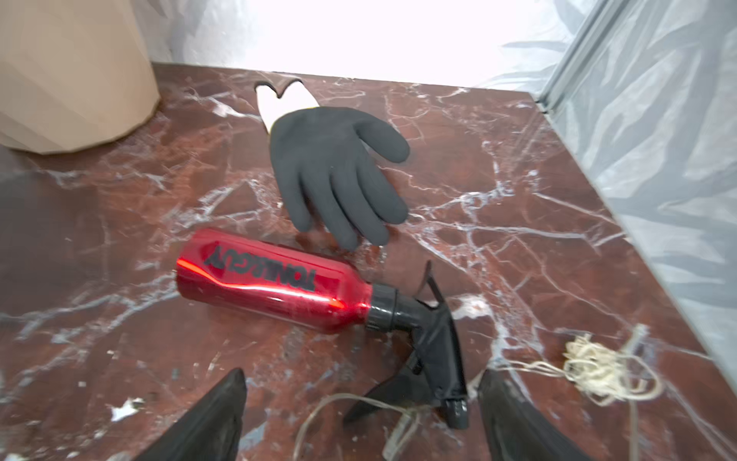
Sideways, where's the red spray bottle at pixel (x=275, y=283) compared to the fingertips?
Left by 0.053 m
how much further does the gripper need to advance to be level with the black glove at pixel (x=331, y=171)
0.169 m
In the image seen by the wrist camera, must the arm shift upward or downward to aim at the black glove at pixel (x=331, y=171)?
Up
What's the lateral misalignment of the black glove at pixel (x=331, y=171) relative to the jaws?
Left by 0.028 m
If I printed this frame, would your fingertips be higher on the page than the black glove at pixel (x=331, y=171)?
No
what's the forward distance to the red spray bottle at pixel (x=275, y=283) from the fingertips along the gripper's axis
0.065 m
